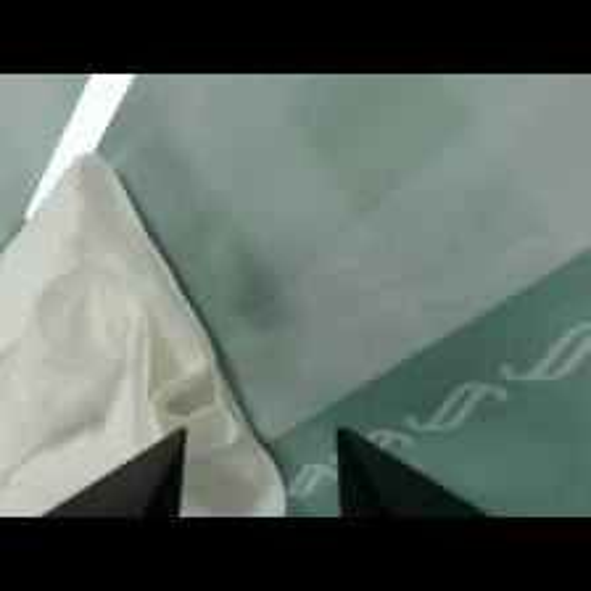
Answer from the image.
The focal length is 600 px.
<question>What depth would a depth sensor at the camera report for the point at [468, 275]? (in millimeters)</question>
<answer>Roughly 174 mm.</answer>
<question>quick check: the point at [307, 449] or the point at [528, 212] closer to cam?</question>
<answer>The point at [528, 212].</answer>
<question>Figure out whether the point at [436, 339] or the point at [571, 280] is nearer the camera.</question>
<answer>The point at [571, 280].</answer>
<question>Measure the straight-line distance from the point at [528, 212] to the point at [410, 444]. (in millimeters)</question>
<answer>Roughly 83 mm.</answer>
